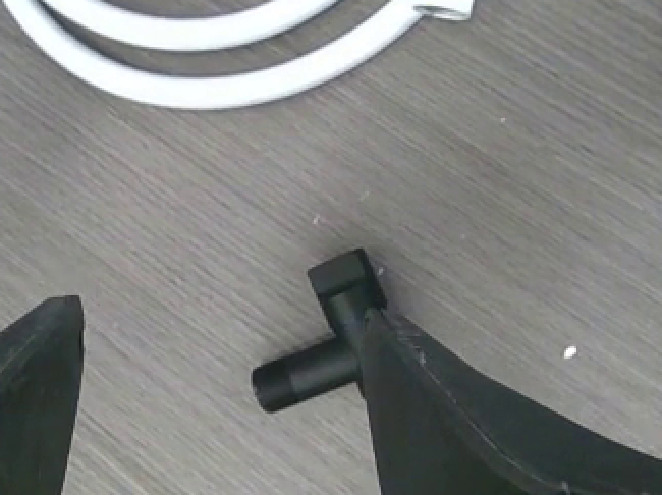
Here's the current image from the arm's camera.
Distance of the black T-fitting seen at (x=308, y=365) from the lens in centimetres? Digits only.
32.3

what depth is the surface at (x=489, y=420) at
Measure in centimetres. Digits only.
9.3

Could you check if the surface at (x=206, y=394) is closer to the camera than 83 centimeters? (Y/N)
Y

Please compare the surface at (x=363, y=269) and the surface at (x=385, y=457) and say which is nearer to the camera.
surface at (x=385, y=457)

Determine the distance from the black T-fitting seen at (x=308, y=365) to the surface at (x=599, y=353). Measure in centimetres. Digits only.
11.4

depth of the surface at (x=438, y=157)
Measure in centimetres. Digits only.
33.3

